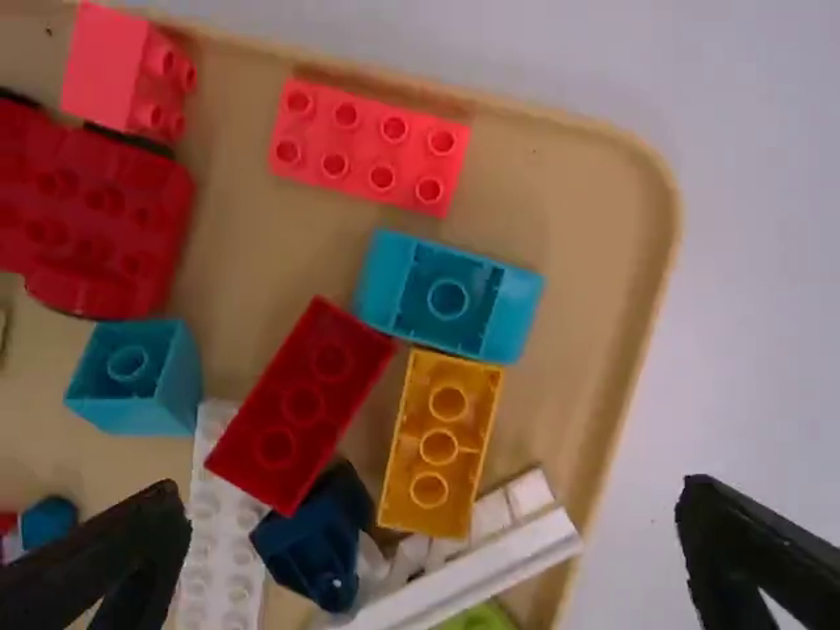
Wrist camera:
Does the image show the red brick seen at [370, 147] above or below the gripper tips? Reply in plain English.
The red brick seen at [370, 147] appears above the gripper tips in the image.
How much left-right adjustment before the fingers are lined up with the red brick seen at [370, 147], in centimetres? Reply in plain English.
The lateral move that lines the hand up with the red brick seen at [370, 147] is 2.1 centimetres left.
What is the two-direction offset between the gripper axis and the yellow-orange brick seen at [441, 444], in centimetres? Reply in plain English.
To center the yellow-orange brick seen at [441, 444] on the tool axis, the gripper moves 0.3 centimetres right and 4.5 centimetres down.
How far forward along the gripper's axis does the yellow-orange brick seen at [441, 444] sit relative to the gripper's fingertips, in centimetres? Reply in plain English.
In the pointing direction, the distance still to close between the jaws and the yellow-orange brick seen at [441, 444] is 7.1 centimetres.
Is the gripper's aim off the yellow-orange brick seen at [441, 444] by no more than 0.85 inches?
Nope.
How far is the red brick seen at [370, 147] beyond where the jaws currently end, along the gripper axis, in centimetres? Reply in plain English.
The red brick seen at [370, 147] lies ahead of the gripper tips, along the gripper axis, by 11.2 centimetres.
